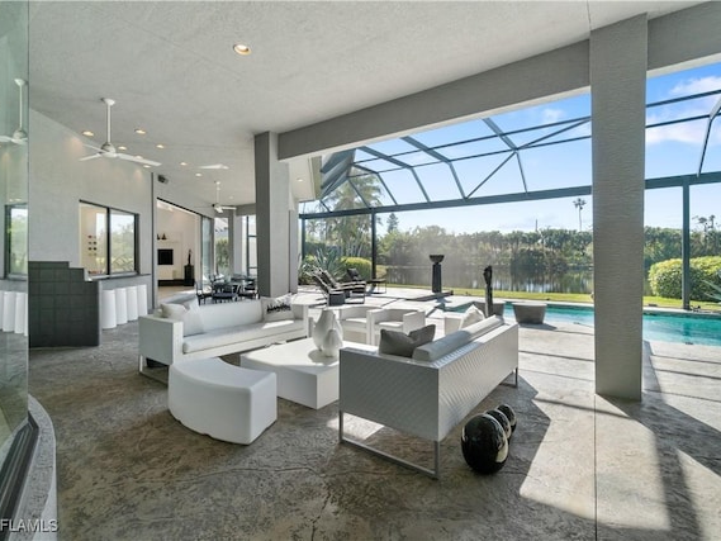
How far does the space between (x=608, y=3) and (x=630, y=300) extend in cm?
270

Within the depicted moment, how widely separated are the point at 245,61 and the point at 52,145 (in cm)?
425

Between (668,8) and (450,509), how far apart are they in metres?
4.56

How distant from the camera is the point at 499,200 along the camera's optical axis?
9845 millimetres

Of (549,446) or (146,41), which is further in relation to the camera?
(146,41)

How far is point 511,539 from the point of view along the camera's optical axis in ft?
5.57

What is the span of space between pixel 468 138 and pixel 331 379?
741cm

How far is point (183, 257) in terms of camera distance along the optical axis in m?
16.4

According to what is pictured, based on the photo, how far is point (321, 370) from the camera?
3230 mm

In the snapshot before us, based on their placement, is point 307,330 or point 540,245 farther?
point 540,245

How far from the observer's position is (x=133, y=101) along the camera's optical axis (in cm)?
540

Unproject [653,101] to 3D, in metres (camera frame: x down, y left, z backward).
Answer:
(-3.13, -5.45, -6.44)

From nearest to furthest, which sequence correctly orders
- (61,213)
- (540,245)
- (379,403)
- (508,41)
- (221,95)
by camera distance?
(379,403), (508,41), (221,95), (61,213), (540,245)

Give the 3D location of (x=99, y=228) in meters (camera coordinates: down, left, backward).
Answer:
(-0.87, 5.38, -7.71)

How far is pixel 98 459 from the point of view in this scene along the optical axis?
2.45 meters

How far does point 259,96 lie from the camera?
204 inches

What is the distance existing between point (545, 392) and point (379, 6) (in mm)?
3966

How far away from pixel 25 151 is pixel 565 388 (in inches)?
178

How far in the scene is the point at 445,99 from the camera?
15.8ft

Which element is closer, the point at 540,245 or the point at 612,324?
the point at 612,324

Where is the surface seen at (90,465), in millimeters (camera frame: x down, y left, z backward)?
(1244, 1713, -2375)

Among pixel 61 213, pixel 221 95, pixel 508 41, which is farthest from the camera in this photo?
pixel 61 213

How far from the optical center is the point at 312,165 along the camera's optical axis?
888cm
